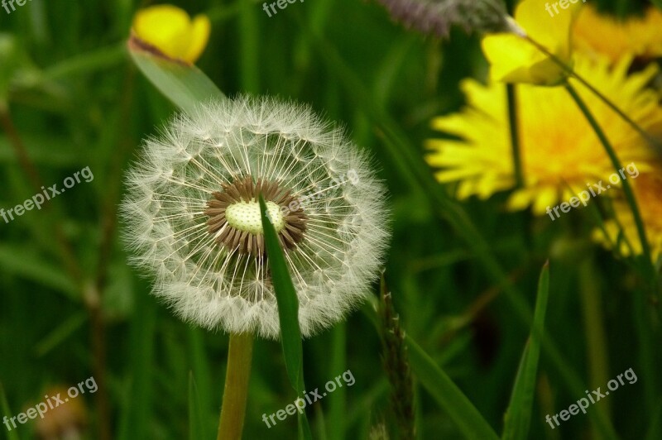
Distance from camera to the dandelion seed located at [226, 222]: does it exceed 11 cm? Yes.
What is the distance between the camera and the seed head center located at [247, 217]? Answer in cm. Roughly is fine. Roughly 21 cm.
Find the distance between the spot at pixel [396, 354] and the camera. Answer in cm. Roughly is fine. Roughly 20 cm.
distance camera the spot at pixel [337, 237]
Answer in cm. Roughly is fine. Roughly 23 cm.
The seed head center located at [247, 217] is how far from the spot at pixel [396, 354]? Answer in cm. Roughly is fine. Roughly 3 cm.
depth of the spot at pixel [221, 129]
Answer in cm. Roughly is fine. Roughly 23 cm.
How much distance separates the camera from the spot at pixel [563, 55]? Answer in cm. Roughly is fine. Roughly 23 cm.
